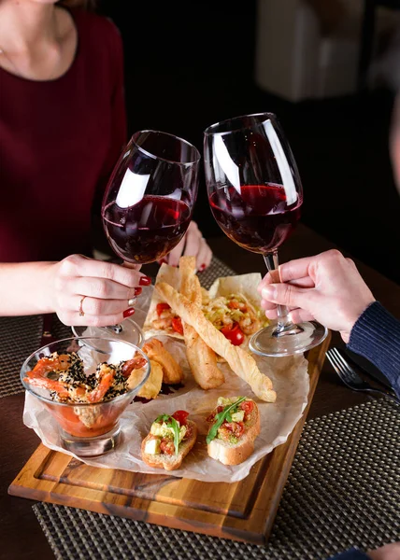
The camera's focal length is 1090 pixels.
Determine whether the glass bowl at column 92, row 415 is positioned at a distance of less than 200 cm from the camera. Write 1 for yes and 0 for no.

1

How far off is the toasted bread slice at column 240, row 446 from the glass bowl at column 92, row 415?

about 13.8 cm

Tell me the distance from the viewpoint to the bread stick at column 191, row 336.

about 115.8 cm

